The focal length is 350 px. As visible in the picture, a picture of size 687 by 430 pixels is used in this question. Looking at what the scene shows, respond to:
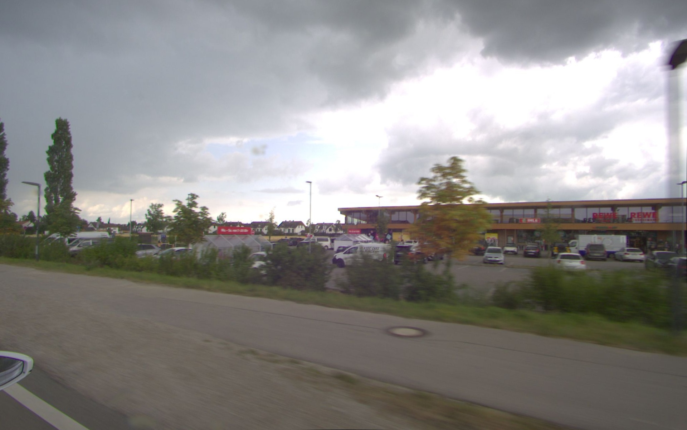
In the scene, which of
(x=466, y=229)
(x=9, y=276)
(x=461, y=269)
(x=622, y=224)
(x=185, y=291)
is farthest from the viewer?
(x=622, y=224)

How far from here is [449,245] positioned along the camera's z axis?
11.7 metres

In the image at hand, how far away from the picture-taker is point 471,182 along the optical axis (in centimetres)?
1232

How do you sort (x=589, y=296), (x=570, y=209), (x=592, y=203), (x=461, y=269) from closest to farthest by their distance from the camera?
(x=589, y=296)
(x=461, y=269)
(x=592, y=203)
(x=570, y=209)

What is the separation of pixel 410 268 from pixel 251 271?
6.79m

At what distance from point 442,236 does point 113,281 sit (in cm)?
1115

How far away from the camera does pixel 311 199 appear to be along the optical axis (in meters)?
40.4

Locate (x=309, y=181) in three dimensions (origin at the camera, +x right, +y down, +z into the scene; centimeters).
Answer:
(-396, -433, 4001)

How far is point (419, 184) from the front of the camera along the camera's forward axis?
12992 millimetres

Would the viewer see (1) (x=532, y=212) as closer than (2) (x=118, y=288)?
No

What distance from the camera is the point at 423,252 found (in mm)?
11806

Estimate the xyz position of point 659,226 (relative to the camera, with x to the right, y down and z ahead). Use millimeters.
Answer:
(44307, 613, 49281)

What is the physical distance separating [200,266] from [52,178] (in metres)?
48.9

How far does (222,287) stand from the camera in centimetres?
985

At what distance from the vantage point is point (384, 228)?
116 feet

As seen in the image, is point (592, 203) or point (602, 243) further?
point (592, 203)

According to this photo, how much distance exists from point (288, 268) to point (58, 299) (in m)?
6.63

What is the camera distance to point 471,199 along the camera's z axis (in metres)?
12.7

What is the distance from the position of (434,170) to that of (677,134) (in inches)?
293

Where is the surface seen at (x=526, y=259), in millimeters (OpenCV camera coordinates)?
(19479, 3905, 37481)

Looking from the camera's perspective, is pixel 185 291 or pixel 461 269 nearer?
pixel 185 291

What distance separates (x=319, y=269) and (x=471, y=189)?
6.52m

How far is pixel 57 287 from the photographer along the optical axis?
10.1 metres
